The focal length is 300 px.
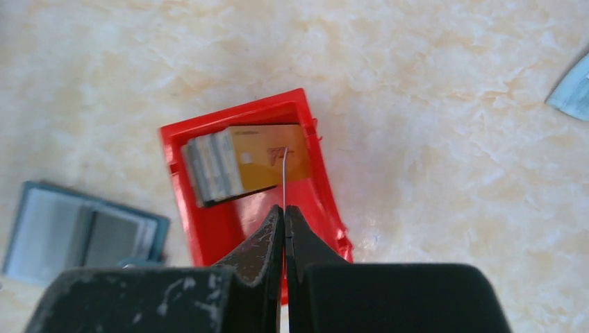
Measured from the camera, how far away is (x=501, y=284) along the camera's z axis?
299mm

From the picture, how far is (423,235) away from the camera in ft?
0.994

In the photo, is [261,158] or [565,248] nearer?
[261,158]

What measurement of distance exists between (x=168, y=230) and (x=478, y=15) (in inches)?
15.38

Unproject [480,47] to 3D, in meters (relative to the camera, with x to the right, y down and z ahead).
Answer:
(0.190, -0.124, 0.304)

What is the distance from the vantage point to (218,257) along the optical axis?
25.7 centimetres

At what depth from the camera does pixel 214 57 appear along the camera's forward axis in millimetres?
316

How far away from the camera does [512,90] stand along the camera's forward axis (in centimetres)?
30.2

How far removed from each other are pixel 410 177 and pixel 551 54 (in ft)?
0.622

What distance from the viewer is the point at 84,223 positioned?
30.6 cm

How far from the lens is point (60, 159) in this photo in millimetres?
322

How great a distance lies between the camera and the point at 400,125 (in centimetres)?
30.6

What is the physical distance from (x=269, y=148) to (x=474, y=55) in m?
0.234

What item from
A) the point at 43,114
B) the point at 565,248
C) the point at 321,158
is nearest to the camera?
the point at 321,158

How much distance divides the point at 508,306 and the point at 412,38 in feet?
0.948

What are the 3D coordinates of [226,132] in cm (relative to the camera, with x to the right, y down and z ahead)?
(-5.5, -2.9, 24.1)

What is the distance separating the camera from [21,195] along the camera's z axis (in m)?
0.308

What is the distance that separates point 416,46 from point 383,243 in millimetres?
205

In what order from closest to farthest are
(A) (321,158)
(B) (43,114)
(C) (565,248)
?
(A) (321,158)
(C) (565,248)
(B) (43,114)

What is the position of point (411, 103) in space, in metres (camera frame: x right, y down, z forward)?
(0.119, -0.066, 0.305)

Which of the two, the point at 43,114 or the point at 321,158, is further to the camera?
the point at 43,114

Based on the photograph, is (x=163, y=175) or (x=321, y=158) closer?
(x=321, y=158)

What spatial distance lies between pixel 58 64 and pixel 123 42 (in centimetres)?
7.6
